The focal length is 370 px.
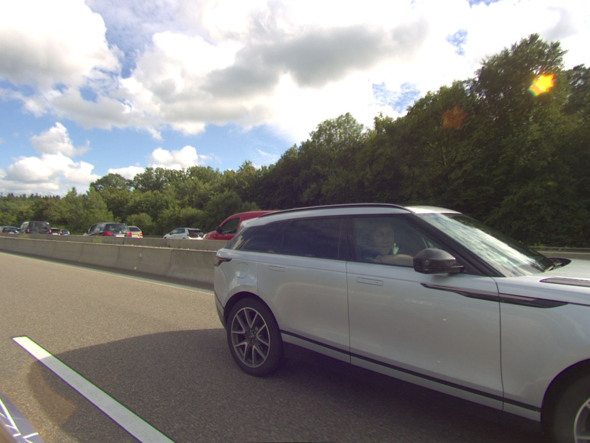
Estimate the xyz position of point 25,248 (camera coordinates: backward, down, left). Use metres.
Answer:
(-20.95, 1.51, 15.41)

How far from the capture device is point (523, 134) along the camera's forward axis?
116ft

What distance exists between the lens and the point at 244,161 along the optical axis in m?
71.9

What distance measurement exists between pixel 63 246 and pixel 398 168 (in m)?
34.9

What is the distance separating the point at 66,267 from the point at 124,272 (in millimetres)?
3596

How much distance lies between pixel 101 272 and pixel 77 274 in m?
0.68

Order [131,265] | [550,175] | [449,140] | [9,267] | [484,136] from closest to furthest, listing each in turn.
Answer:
1. [131,265]
2. [9,267]
3. [550,175]
4. [484,136]
5. [449,140]

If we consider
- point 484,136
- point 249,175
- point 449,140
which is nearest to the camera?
point 484,136

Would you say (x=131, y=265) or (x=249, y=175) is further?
(x=249, y=175)

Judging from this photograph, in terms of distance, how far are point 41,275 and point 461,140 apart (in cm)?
4142

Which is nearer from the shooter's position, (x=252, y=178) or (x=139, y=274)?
(x=139, y=274)

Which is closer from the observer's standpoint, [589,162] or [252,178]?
[589,162]

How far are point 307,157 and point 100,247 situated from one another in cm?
4558

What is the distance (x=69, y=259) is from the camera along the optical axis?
51.6ft

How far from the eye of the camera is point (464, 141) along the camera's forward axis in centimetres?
3818

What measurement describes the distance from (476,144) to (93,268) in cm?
3798

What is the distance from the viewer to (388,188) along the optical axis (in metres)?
45.2

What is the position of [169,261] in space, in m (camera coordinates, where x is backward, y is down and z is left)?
(-10.68, 1.12, 3.65)

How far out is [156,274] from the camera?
35.5 ft

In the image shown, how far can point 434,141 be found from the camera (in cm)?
4321

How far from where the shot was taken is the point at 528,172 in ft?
123

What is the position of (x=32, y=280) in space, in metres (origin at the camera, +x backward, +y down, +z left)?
(-10.59, 1.64, 7.59)

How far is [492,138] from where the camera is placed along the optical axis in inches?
1466
